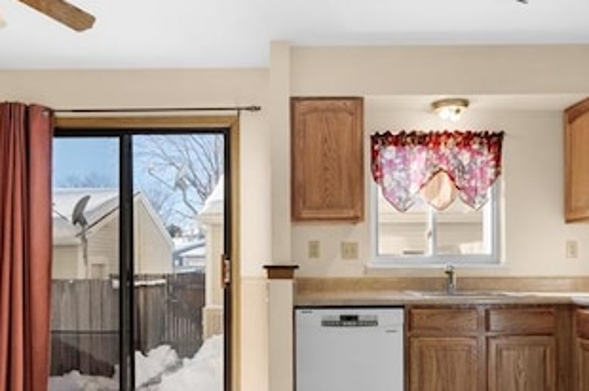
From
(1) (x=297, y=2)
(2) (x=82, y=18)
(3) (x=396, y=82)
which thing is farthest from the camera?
(3) (x=396, y=82)

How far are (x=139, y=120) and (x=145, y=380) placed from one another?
185 centimetres

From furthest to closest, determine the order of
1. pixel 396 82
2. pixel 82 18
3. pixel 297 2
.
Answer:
1. pixel 396 82
2. pixel 297 2
3. pixel 82 18

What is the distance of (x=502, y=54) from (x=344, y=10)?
1.12m

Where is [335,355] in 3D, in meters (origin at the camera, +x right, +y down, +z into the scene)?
(0.23, 0.91, 3.17)

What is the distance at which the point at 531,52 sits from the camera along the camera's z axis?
3703 mm

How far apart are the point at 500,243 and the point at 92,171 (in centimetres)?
291

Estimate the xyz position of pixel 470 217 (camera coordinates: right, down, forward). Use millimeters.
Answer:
(1203, 166, 4016)

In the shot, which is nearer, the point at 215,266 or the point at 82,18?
the point at 82,18

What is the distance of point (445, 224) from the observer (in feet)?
13.1

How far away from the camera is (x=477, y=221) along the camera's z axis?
4019 millimetres

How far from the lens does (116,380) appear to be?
3932 mm

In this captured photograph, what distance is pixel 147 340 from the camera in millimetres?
3962

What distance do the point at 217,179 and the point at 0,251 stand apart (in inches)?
60.6

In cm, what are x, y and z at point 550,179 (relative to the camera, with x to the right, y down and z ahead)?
(171, -9, 398)

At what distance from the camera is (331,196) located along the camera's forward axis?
11.8 ft

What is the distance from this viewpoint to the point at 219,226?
13.4 feet

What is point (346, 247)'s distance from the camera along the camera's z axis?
12.6 ft

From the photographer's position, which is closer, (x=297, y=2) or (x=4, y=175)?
(x=297, y=2)

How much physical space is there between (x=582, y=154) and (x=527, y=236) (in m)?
0.60

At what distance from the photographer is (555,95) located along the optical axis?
371 cm

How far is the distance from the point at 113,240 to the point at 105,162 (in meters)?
0.57
